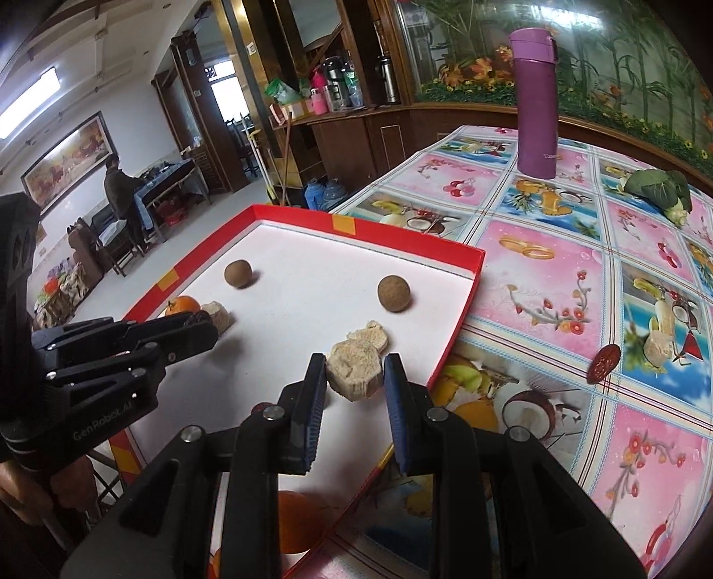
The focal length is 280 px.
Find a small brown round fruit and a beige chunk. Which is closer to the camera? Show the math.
Small brown round fruit: pixel (395, 292), depth: about 17.3 cm
Beige chunk: pixel (355, 377), depth: about 11.5 cm
Depths: 11.5 < 17.3
Closer: beige chunk
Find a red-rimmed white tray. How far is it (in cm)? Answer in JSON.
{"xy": [320, 266], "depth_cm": 23.2}
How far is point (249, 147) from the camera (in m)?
3.34
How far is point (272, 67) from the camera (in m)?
1.40
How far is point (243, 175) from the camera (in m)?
3.33
